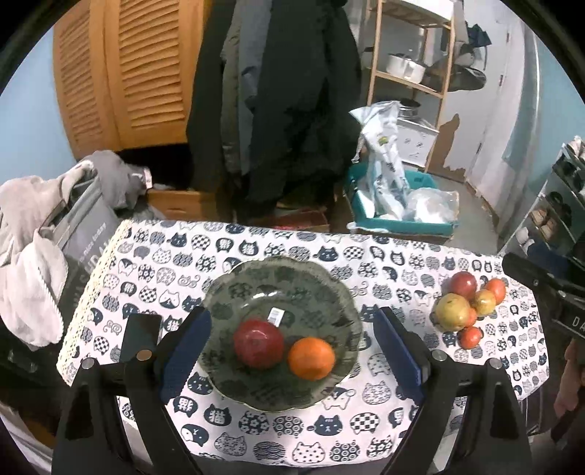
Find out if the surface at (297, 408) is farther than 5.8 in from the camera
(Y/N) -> Y
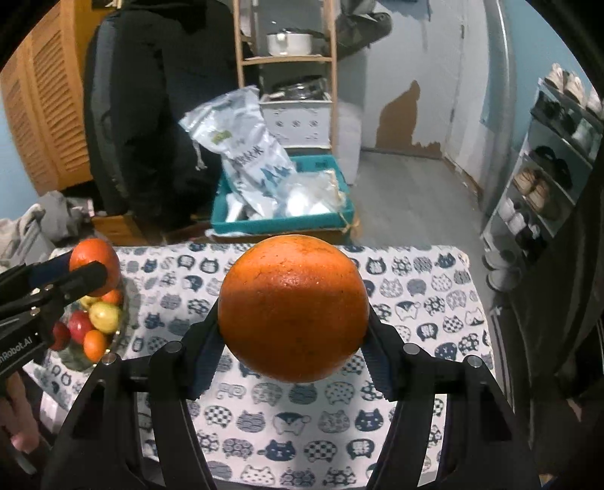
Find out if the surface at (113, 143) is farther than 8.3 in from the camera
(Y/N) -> Y
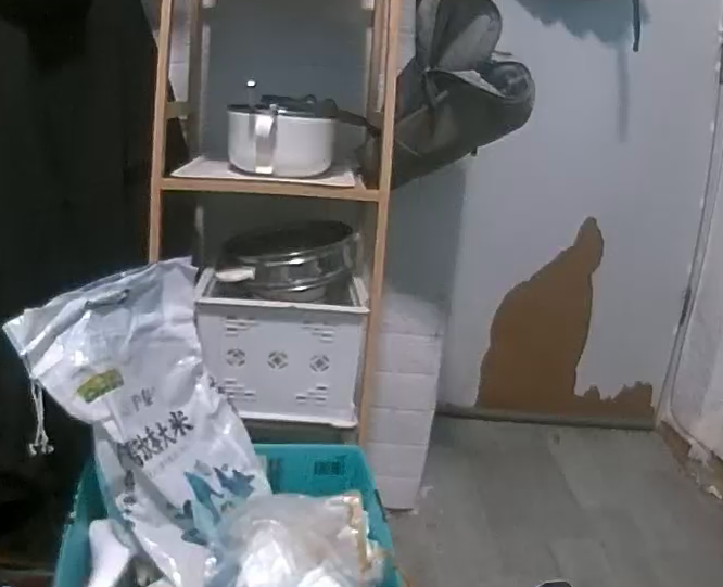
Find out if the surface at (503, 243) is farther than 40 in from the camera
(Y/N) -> Y
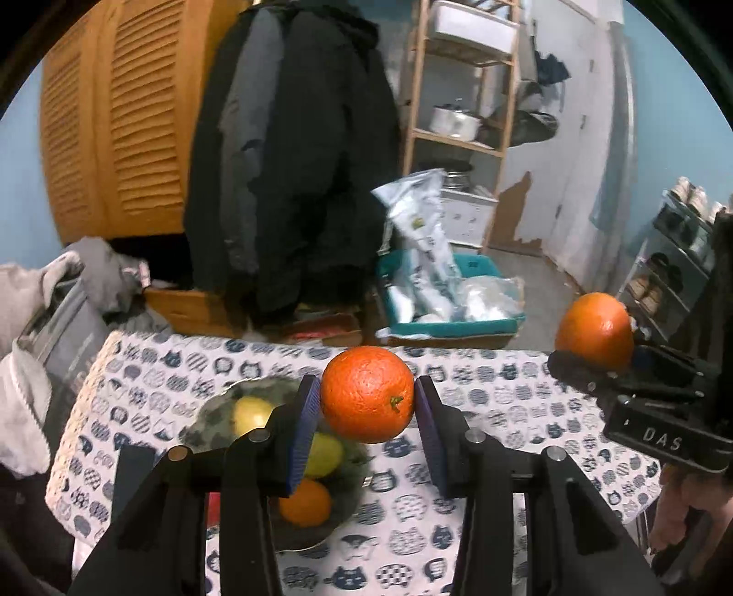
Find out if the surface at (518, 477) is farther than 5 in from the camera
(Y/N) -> N
